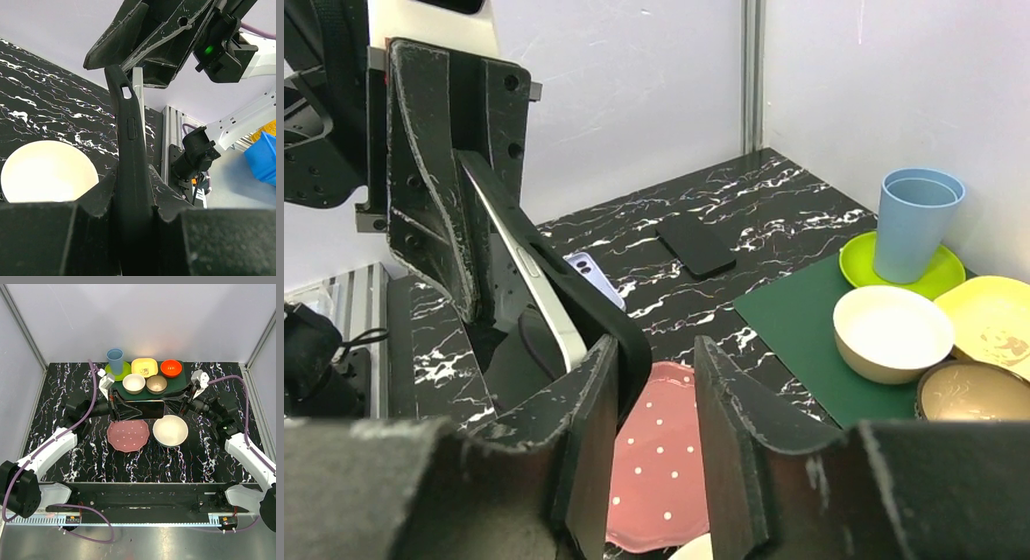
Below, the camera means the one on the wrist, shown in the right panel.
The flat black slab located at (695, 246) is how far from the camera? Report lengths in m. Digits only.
0.696
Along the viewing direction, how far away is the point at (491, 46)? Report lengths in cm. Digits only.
22.1
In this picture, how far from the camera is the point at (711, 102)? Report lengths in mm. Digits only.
850
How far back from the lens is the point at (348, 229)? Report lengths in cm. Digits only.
71.2
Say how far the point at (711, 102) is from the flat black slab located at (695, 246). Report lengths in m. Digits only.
0.324
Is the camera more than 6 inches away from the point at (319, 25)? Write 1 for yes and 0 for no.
1
